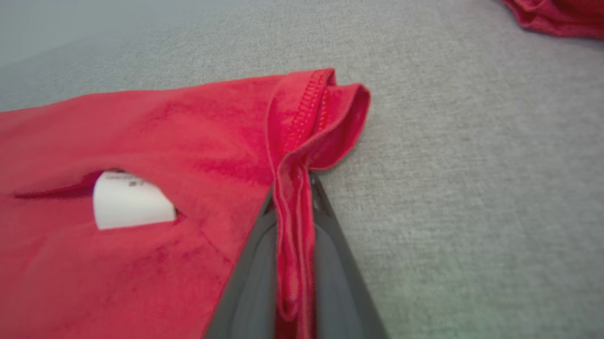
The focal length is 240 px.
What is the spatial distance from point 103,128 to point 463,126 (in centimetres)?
17.7

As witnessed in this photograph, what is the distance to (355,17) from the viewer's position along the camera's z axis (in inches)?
6.46

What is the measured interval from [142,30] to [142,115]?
0.563ft

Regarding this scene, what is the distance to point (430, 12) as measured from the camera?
0.500ft

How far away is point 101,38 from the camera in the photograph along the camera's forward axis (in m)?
0.25

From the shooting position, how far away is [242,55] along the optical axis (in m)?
0.16

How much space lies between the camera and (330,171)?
0.10 m

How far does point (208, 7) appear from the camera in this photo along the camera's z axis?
0.783ft

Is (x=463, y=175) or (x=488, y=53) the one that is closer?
(x=463, y=175)

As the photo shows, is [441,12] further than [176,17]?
No

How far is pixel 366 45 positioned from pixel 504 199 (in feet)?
0.35

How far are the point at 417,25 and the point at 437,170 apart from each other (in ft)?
0.34

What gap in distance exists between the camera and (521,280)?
7.1 cm

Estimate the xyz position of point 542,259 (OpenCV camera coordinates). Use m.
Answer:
(0.074, 0.028, 0.073)

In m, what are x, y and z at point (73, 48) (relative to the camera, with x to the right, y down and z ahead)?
(-0.248, -0.131, 0.246)

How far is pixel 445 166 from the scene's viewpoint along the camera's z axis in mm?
93

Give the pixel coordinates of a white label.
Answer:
[129, 200]

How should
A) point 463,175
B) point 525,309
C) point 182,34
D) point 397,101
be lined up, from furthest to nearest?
1. point 182,34
2. point 397,101
3. point 463,175
4. point 525,309
